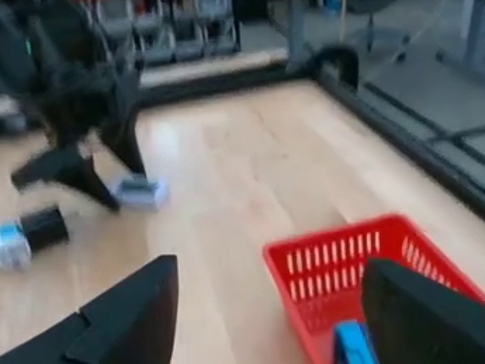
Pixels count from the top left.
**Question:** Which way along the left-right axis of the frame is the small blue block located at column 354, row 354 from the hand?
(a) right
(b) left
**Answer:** a

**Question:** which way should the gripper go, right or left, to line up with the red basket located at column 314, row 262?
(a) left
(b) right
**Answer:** b

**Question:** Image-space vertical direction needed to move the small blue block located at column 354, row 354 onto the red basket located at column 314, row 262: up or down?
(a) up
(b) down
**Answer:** a

